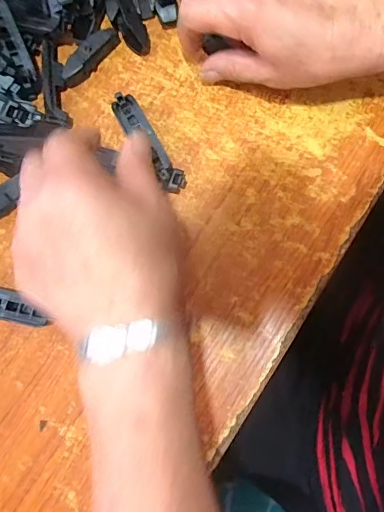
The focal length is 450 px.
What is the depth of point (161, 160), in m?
0.316
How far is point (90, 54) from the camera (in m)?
0.332
